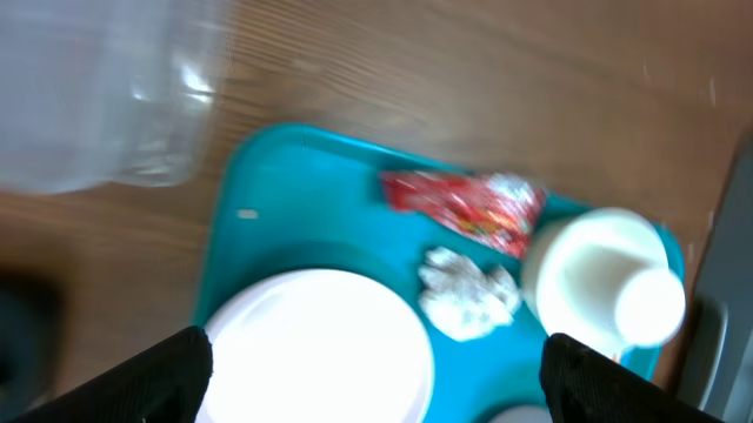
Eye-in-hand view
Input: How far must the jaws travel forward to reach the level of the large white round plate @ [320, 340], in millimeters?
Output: 160 mm
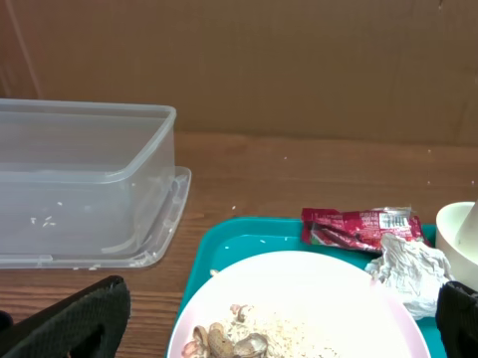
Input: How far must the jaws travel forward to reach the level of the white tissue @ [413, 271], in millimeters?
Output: 145 mm
